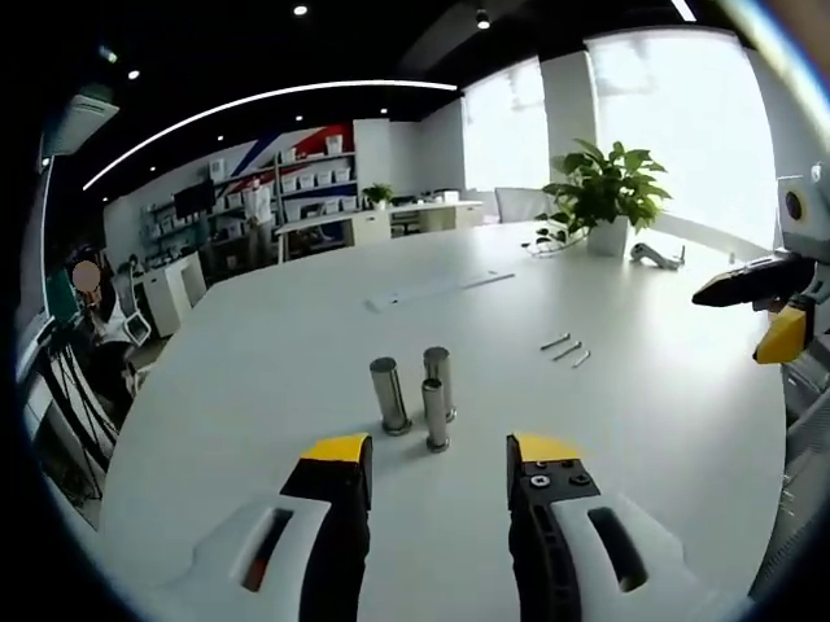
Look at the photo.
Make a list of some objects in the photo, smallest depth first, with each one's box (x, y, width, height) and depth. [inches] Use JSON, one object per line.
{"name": "metal cylinder", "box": [421, 378, 29, 74], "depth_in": 6.9}
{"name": "metal cylinder", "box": [423, 346, 33, 76], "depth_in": 7.6}
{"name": "metal cylinder", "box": [370, 358, 41, 77], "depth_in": 8.0}
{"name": "green potted plant", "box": [537, 139, 135, 118], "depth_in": 23.7}
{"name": "gray office chair", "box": [494, 188, 65, 35], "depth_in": 62.5}
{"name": "white desk", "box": [276, 201, 208, 62], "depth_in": 106.2}
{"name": "green potted plant", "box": [363, 183, 31, 27], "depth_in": 117.9}
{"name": "white storage bin", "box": [281, 175, 16, 18], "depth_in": 159.9}
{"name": "white storage bin", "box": [326, 135, 16, 21], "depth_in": 162.9}
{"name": "white storage bin", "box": [298, 174, 17, 15], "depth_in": 163.9}

